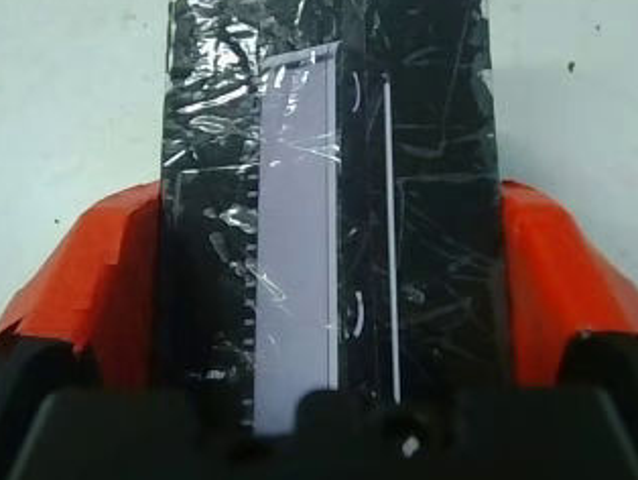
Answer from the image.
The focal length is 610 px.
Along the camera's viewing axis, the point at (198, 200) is 10.6 cm out.
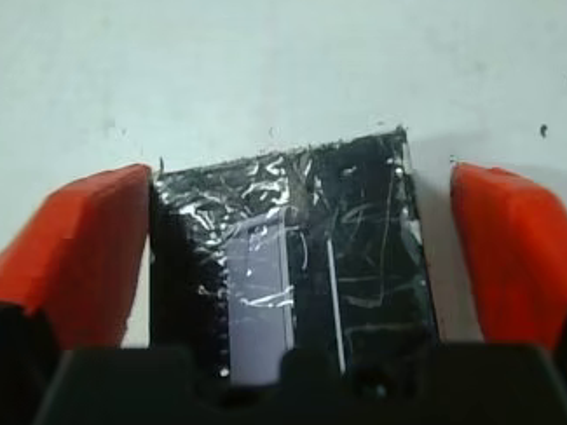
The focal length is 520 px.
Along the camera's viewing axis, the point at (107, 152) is 13.5 cm out.
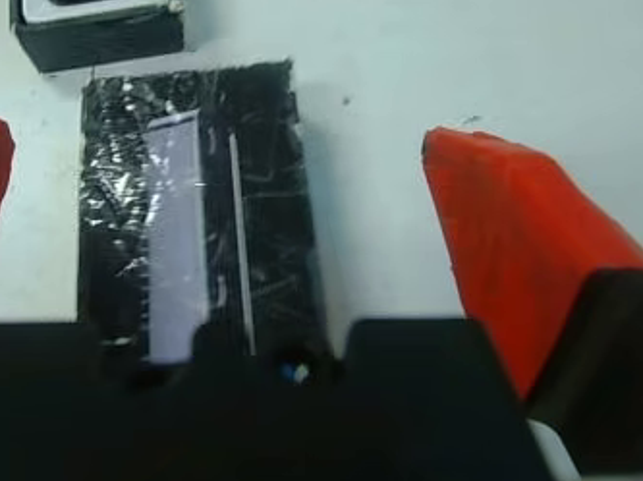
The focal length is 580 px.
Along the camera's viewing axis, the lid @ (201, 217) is 12.6 cm out.
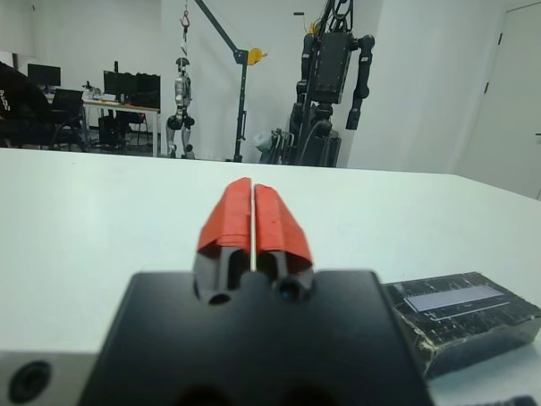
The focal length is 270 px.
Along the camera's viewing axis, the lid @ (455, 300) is 17.8 cm out.
